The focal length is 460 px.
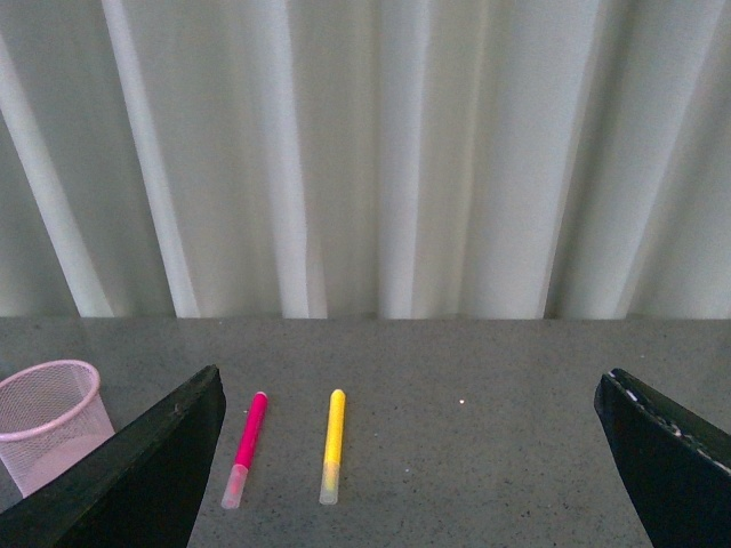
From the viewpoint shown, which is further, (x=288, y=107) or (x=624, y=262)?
(x=624, y=262)

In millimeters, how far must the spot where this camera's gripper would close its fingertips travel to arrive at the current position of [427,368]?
468

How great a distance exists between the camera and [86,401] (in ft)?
1.23

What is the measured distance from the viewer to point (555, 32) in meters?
0.47

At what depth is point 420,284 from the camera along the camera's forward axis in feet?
2.08

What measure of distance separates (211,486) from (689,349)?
59.5 cm

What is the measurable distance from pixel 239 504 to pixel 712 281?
0.66 meters

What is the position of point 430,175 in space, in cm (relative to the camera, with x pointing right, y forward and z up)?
(7.8, 55.2, 12.7)

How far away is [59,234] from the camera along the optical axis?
1.923 ft

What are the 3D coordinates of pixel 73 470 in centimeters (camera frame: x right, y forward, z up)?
(-4.4, 6.8, -2.9)

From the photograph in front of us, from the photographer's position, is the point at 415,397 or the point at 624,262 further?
the point at 624,262

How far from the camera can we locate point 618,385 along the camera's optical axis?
0.09 m

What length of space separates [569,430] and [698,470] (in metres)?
0.44

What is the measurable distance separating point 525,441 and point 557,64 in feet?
1.31

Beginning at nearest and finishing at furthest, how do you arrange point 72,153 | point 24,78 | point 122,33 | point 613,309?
point 122,33
point 24,78
point 72,153
point 613,309

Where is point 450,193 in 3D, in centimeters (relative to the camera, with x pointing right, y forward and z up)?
(11.1, 59.7, 11.3)

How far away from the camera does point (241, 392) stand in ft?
1.71

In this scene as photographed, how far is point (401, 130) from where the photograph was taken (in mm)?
531

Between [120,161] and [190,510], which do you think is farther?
[120,161]

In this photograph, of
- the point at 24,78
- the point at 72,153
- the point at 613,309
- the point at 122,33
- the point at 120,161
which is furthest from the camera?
the point at 613,309

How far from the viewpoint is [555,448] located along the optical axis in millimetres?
447

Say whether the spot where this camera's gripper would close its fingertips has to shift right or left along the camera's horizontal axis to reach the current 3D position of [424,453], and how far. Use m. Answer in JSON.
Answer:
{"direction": "right", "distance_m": 0.049}

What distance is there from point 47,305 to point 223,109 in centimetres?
43.1

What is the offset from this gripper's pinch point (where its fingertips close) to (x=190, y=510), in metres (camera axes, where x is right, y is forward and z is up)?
(-0.041, -0.014, -0.022)

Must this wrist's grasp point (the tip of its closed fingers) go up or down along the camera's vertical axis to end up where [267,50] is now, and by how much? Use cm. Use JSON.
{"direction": "up", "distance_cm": 26.3}

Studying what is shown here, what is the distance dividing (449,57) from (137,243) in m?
0.49

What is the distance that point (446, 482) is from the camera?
1.357 feet
